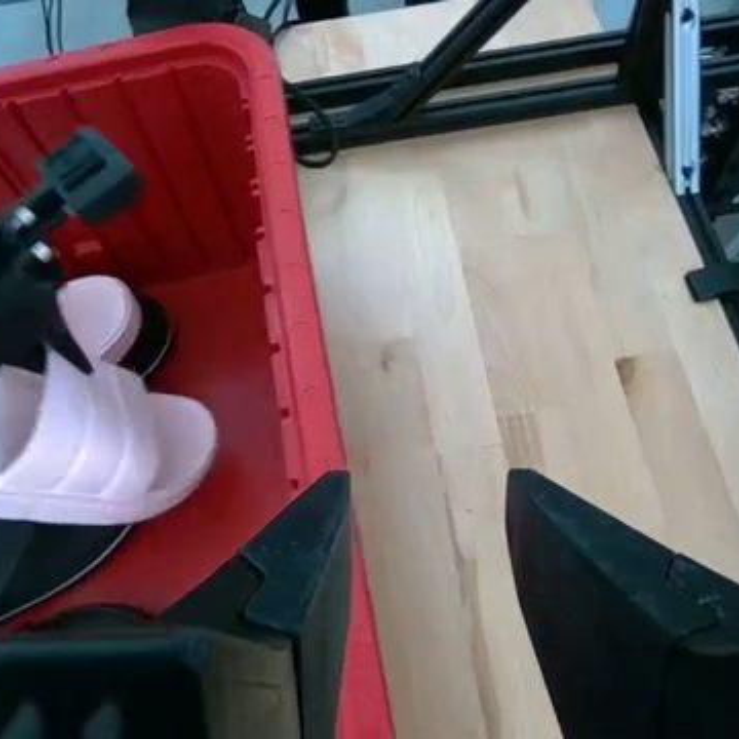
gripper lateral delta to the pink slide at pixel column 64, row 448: left by 0.16 meters
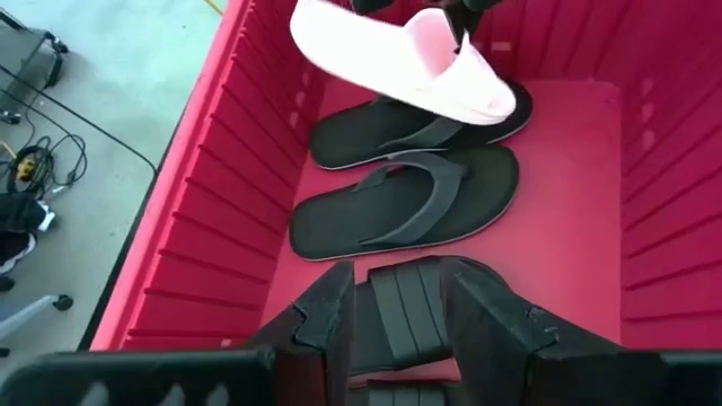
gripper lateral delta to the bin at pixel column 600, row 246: right by 0.24 meters
